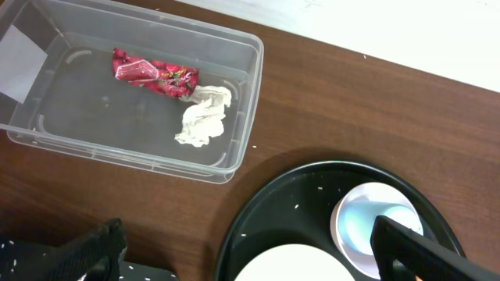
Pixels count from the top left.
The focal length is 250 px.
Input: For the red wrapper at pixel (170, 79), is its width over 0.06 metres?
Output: No.
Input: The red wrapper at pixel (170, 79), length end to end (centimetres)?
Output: About 13.3 centimetres.
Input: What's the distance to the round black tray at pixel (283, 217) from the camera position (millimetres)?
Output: About 366 millimetres.
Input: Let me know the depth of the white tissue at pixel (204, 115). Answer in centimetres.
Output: About 36.7 centimetres.
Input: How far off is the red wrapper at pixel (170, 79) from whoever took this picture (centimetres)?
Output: About 38.6 centimetres.
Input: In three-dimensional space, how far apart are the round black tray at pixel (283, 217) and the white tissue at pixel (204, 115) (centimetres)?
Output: About 18.6 centimetres.
